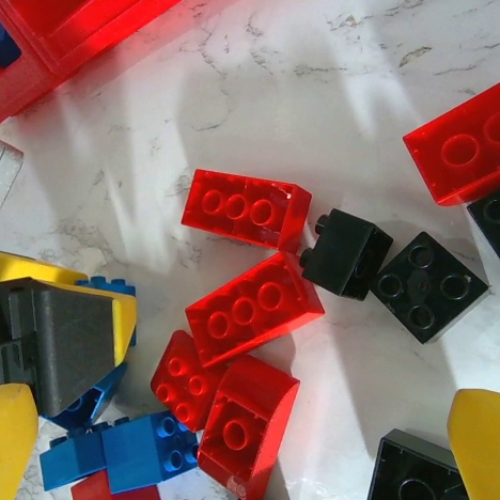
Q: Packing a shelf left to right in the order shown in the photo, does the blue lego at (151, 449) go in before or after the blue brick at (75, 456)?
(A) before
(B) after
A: B
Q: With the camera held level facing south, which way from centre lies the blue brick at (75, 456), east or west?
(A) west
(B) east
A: B
